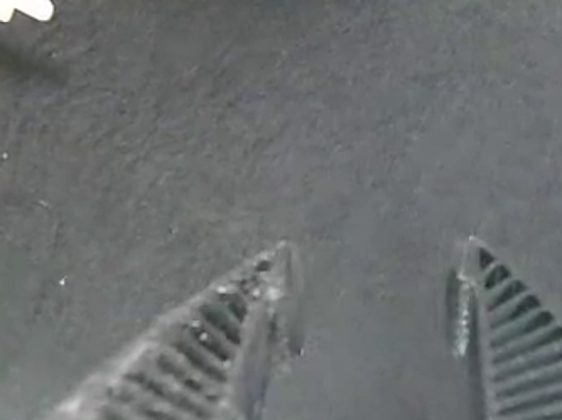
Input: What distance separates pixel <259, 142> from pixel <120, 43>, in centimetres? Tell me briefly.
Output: About 5.1 cm, straight-line.
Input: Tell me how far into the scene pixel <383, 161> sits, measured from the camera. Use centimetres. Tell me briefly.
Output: Maybe 25.3 cm.
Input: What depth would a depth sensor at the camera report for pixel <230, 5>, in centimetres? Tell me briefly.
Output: Looks like 24.5 cm.
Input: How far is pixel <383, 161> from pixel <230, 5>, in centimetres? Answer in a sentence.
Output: That's roughly 7.1 cm.
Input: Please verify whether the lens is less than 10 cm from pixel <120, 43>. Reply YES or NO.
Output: NO.
